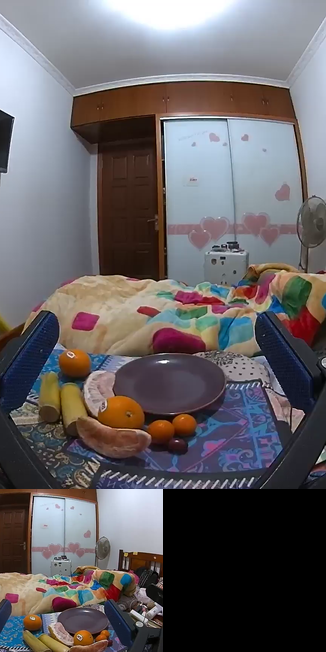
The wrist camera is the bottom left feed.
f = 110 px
Depth ordering question: pixel [47, 542] in front of the empty purple plate seen at [82, 620] relative to the camera? Format: JSON -> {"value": false}
What is the distance between the camera and pixel [9, 499]? Report lengths in m. Roughly is fine. Format: JSON -> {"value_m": 1.8}
Which of pixel [76, 495] and pixel [137, 512] is at the front, depth-wise? Format: JSON -> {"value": "pixel [137, 512]"}
What is the distance between the camera and pixel [69, 542]? Report lengths in m. Roughly is fine. Format: JSON -> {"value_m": 2.3}
